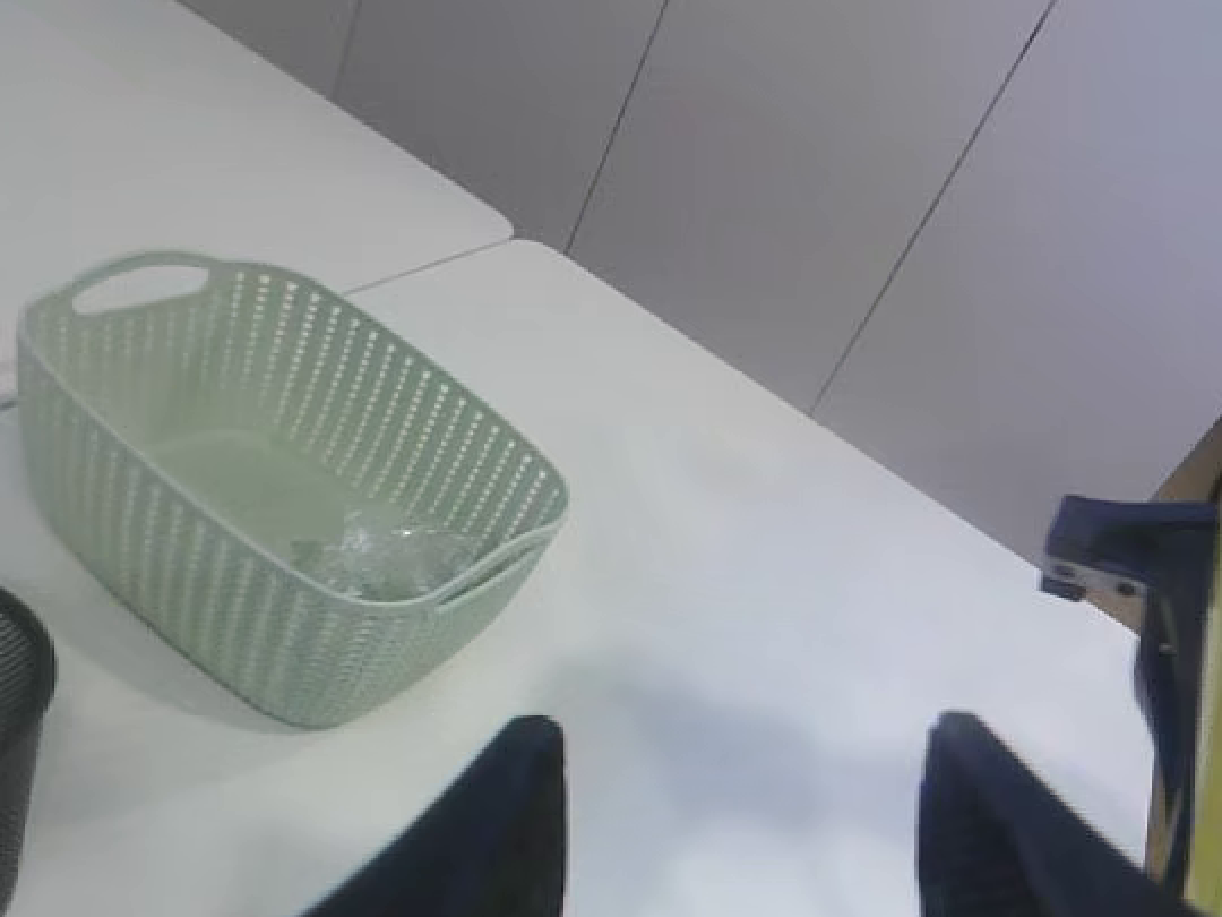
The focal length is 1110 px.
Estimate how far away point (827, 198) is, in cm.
133.7
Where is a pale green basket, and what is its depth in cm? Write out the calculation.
Position in the image: (209, 426)
Opposite edges: (138, 614), (375, 322)
Size in the image = sqrt((375 - 138)^2 + (614 - 322)^2) = 376 px
Actual size ≈ 17.3 cm
Distance from the camera = focal length * actual size / size in the image = 1110 * 17.3 / 376 = 51.1 cm
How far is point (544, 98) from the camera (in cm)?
140.6
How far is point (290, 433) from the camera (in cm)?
57.1
